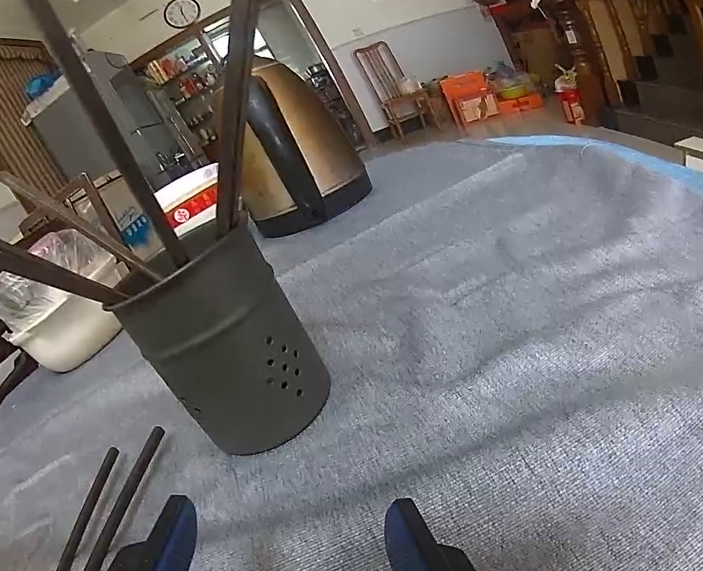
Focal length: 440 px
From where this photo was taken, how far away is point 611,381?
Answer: From where the picture was taken, point 611,381 is about 15.8cm away.
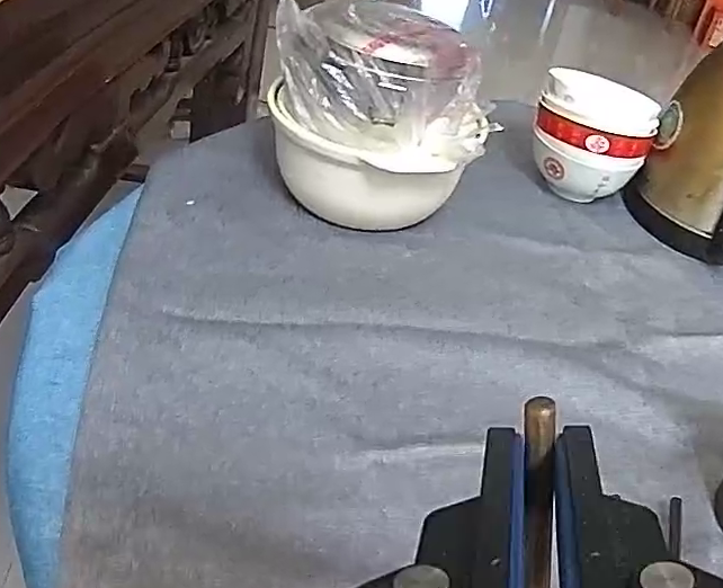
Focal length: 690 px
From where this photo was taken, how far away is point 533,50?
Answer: From where the picture was taken, point 533,50 is about 293.3cm away.
